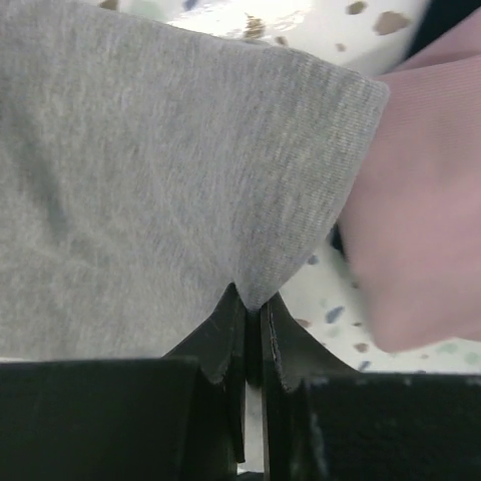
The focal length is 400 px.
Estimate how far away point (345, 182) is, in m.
0.135
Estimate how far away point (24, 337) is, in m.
0.234
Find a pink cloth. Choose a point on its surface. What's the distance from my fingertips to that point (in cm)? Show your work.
Where the fingertips would meet: pixel (253, 294), depth ≈ 14.9 cm
Pink cloth: pixel (455, 219), depth ≈ 21.4 cm
Ahead = object depth - fingertip depth = 21.4 - 14.9 = 6.5 cm
Right of the fingertips ≈ 11.0 cm
Down from the fingertips ≈ -3.3 cm
Total distance = √(ahead² + right² + down²) = √(6.5² + 11.0² + (-3.3)²) = 13.2 cm
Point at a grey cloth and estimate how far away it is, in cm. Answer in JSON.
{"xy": [127, 165], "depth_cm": 20.5}
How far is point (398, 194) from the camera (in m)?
0.213
